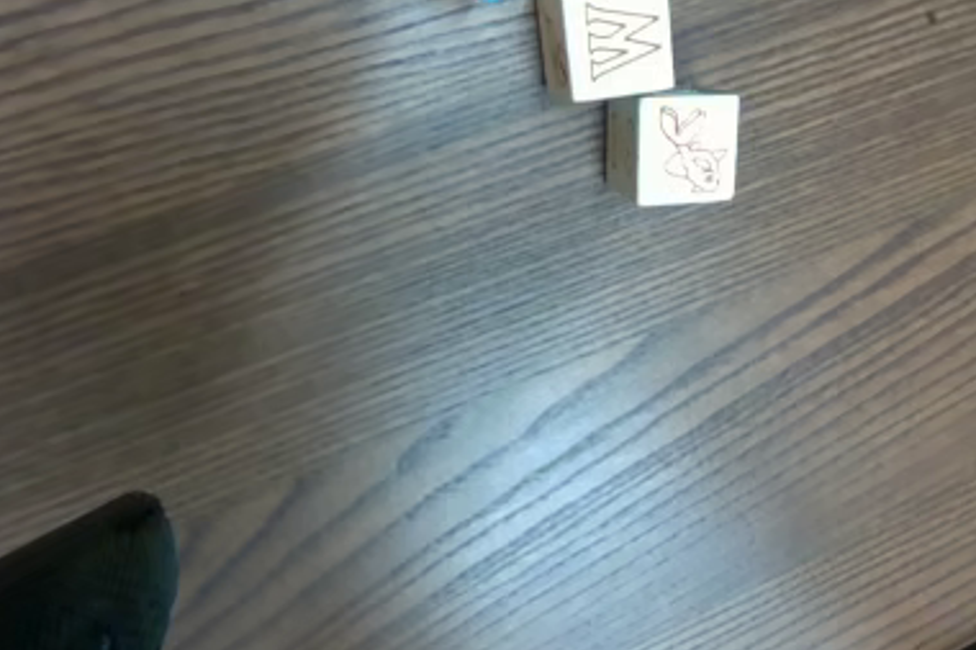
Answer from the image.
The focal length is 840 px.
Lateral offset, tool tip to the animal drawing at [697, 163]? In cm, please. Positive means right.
3.0
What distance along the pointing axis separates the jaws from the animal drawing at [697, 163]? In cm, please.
15.0
